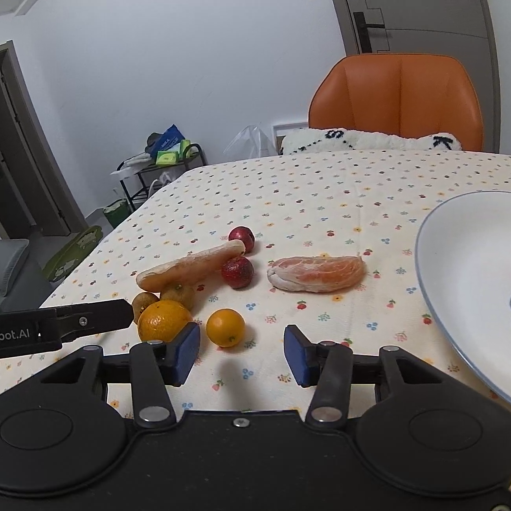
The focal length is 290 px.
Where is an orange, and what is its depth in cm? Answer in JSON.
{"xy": [225, 325], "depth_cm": 17.9}
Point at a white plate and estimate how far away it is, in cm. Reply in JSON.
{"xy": [478, 245], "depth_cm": 17.3}
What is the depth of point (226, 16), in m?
1.216
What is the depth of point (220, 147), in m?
1.793
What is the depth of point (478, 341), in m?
0.127
